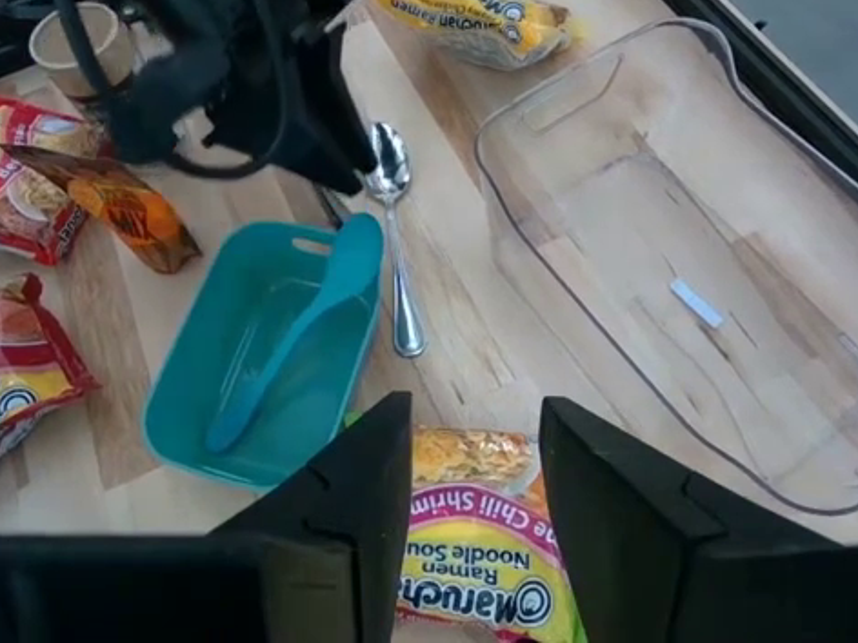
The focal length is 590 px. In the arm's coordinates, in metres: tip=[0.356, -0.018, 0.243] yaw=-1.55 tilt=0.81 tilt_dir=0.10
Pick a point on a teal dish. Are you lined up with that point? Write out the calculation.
Teal dish: pixel (264, 280)
Where the gripper would land if lowered vertically: (481, 536)
Error right in the image ≈ -0.140 m
Error up in the image ≈ 0.168 m
Image right, in the arm's axes = (cos(yaw), sin(yaw)) = (cos(-1.55), sin(-1.55)) = (0.021, -1.000)
Image up, in the arm's axes = (-sin(yaw), cos(yaw)) = (1.000, 0.021)
Move = error right · image right + error up · image up = -0.140 · (0.021, -1.000) + 0.168 · (1.000, 0.021) = (0.165, 0.144) m
Target = tip + move = (0.356, -0.018) + (0.165, 0.144) = (0.521, 0.126) m
Distance to move = √(0.165² + 0.144²) = 0.219 m
Lined up (within 0.02 m)? 0.219 ≥ 0.02, so no
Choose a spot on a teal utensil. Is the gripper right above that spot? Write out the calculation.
Teal utensil: pixel (353, 264)
Where the gripper would land if lowered vertically: (481, 536)
Error right in the image ≈ -0.069 m
Error up in the image ≈ 0.149 m
Image right, in the arm's axes = (cos(yaw), sin(yaw)) = (cos(-1.55), sin(-1.55)) = (0.021, -1.000)
Image up, in the arm's axes = (-sin(yaw), cos(yaw)) = (1.000, 0.021)
Move = error right · image right + error up · image up = -0.069 · (0.021, -1.000) + 0.149 · (1.000, 0.021) = (0.148, 0.072) m
Target = tip + move = (0.356, -0.018) + (0.148, 0.072) = (0.504, 0.054) m
Distance to move = √(0.148² + 0.072²) = 0.165 m
Lined up (within 0.02 m)? 0.165 ≥ 0.02, so no
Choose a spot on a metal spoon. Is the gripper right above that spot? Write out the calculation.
Metal spoon: pixel (389, 180)
Where the gripper would land if lowered vertically: (481, 536)
Error right in the image ≈ -0.057 m
Error up in the image ≈ 0.250 m
Image right, in the arm's axes = (cos(yaw), sin(yaw)) = (cos(-1.55), sin(-1.55)) = (0.021, -1.000)
Image up, in the arm's axes = (-sin(yaw), cos(yaw)) = (1.000, 0.021)
Move = error right · image right + error up · image up = -0.057 · (0.021, -1.000) + 0.250 · (1.000, 0.021) = (0.249, 0.062) m
Target = tip + move = (0.356, -0.018) + (0.249, 0.062) = (0.605, 0.044) m
Distance to move = √(0.249² + 0.062²) = 0.257 m
Lined up (within 0.02 m)? 0.257 ≥ 0.02, so no
